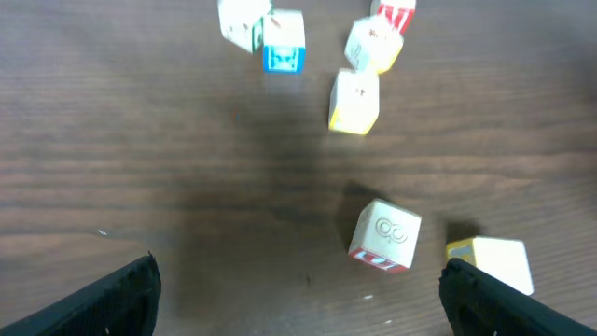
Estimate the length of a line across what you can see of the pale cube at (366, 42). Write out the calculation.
Physical span: about 4.1 cm
Opposite edges: (349, 36), (398, 53)
Apparent span = sqrt((398 - 349)^2 + (53 - 36)^2) = 52 px
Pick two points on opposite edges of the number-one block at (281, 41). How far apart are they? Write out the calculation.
Physical span: about 2.9 cm
Opposite edges: (264, 41), (304, 41)
Apparent span = 304 - 264 = 40 px
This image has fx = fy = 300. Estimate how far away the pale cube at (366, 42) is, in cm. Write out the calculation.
Distance = focal length * physical span / apparent span = 300 * 4.1 / 52 = 23.7 cm
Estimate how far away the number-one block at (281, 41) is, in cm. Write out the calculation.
Distance = focal length * physical span / apparent span = 300 * 2.9 / 40 = 21.8 cm
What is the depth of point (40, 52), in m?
0.221
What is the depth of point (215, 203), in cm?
19.5
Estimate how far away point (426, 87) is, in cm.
25.5
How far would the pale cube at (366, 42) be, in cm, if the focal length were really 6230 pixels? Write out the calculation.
Distance = focal length * physical span / apparent span = 6230 * 4.1 / 52 = 491.2 cm
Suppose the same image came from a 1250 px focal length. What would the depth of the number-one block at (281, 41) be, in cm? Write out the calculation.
Distance = focal length * physical span / apparent span = 1250 * 2.9 / 40 = 90.6 cm
